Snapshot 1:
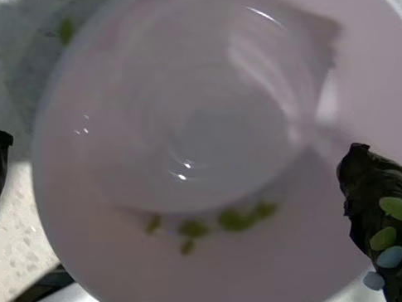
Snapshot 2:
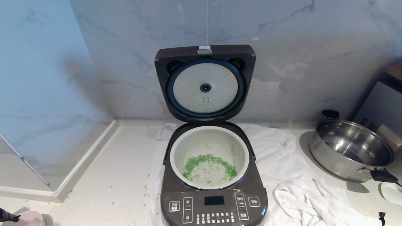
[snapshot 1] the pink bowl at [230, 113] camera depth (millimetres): 190
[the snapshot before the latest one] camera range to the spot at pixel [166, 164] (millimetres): 188
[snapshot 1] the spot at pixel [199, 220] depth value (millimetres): 197
